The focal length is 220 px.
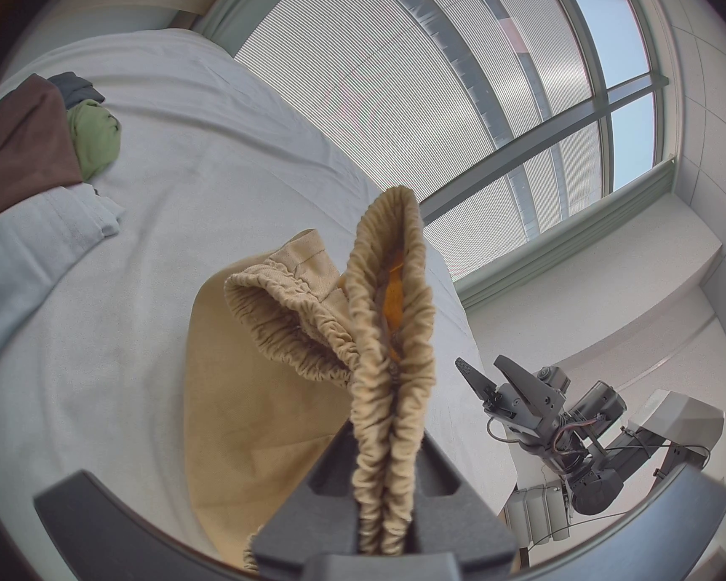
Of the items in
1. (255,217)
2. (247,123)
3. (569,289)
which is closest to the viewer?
(255,217)

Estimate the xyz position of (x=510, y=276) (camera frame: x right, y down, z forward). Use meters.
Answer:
(1.233, -0.127, 1.597)

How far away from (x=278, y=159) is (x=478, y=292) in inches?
69.77

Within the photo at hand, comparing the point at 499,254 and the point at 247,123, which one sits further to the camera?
the point at 499,254

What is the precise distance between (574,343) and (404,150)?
6.217 feet

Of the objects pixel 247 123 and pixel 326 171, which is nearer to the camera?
pixel 247 123

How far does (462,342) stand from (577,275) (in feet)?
5.147

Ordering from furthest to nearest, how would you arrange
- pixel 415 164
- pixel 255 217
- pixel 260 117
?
pixel 415 164, pixel 260 117, pixel 255 217

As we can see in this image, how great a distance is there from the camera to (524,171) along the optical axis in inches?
42.36

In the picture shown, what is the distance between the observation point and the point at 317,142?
27.97 inches

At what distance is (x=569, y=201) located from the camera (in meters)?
1.218

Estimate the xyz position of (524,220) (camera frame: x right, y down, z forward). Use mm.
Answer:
(1195, -537, 1350)

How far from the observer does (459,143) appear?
3.430ft

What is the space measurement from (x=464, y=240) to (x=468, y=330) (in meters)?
0.751

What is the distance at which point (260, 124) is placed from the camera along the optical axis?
464 millimetres

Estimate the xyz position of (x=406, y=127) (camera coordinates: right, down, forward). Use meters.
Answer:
(0.211, -0.853, 0.976)

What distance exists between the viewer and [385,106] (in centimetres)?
89.1

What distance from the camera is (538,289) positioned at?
62.36 inches

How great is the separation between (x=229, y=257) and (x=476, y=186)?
4.458 ft

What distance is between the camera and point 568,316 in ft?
4.426

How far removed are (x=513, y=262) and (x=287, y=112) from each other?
68.53 inches

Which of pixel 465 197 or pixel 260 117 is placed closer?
pixel 260 117

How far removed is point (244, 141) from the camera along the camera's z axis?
0.377 meters
